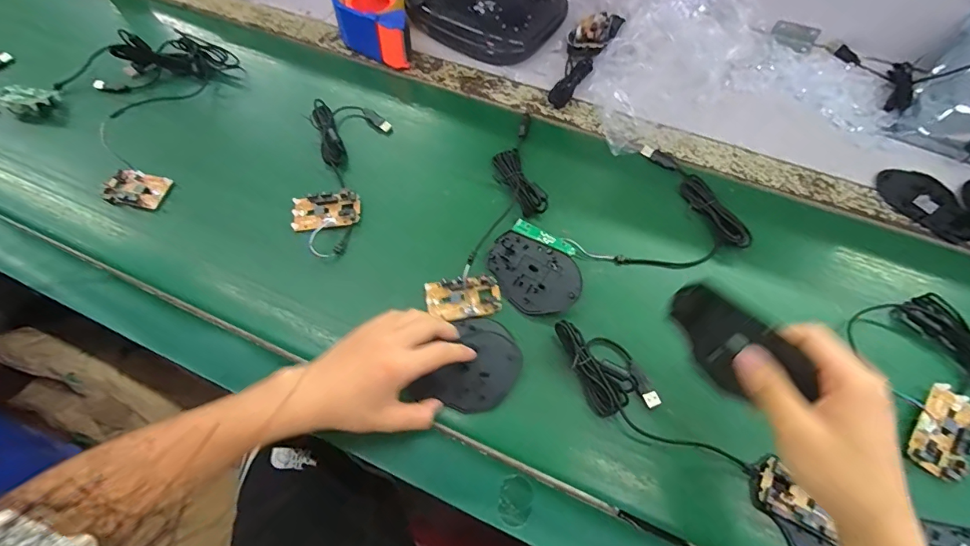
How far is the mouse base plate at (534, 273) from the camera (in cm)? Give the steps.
Edge pixels: (488, 253), (579, 298)
Real size ≈ 10.9 cm
Size in the image = sqrt((579 - 488)^2 + (298 - 253)^2) = 102 px
Focal length ≈ 440 px
Distance from the camera = focal length * real size / size in the image = 440 * 10.9 / 102 = 47.0 cm
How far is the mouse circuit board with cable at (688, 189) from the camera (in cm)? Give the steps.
Edge pixels: (639, 150), (748, 247)
Real size ≈ 16.5 cm
Size in the image = sqrt((748 - 639)^2 + (247 - 150)^2) = 146 px
Distance from the camera = focal length * real size / size in the image = 440 * 16.5 / 146 = 49.7 cm
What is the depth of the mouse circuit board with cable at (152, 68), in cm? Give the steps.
Edge pixels: (136, 34), (136, 208)
Real size ≈ 23.3 cm
Size in the image = 208 - 34 = 174 px
Distance from the camera = focal length * real size / size in the image = 440 * 23.3 / 174 = 58.9 cm
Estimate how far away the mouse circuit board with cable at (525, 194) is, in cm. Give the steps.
Edge pixels: (530, 115), (427, 309)
Real size ≈ 25.4 cm
Size in the image = sqrt((530 - 427)^2 + (309 - 115)^2) = 220 px
Distance from the camera = focal length * real size / size in the image = 440 * 25.4 / 220 = 50.8 cm
